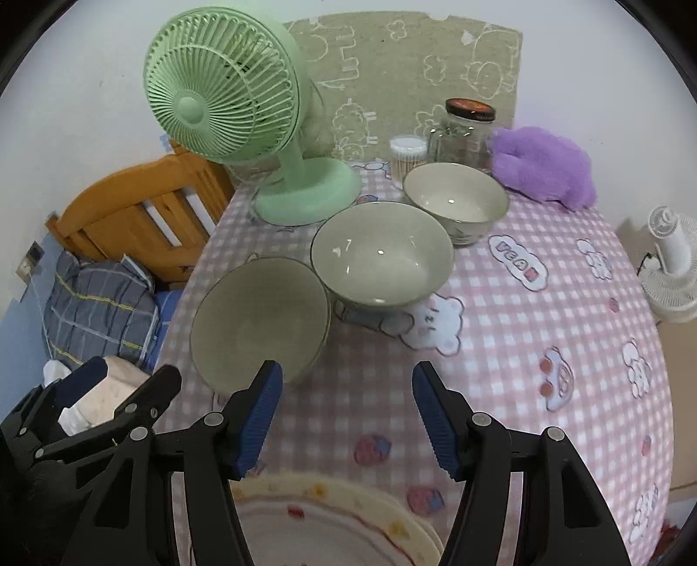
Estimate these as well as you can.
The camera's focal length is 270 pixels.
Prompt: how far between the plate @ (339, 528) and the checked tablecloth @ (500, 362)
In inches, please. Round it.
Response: approx 8 in

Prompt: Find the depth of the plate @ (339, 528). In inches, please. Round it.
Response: Estimated at 5 in.

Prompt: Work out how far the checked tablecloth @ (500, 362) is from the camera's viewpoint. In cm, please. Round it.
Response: Maybe 22 cm.

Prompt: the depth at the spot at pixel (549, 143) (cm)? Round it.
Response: It's roughly 28 cm from the lens.

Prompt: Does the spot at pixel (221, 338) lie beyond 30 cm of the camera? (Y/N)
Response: N

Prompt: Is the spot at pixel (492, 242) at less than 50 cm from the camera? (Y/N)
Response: Y

